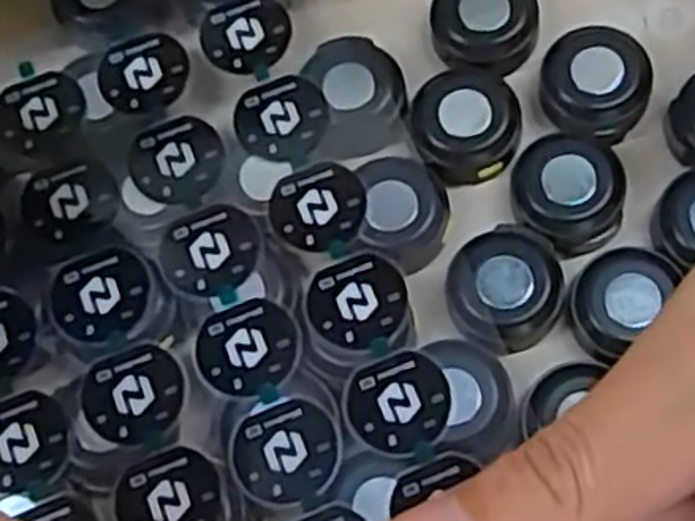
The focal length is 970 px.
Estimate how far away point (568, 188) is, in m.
0.242
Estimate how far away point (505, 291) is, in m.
0.236
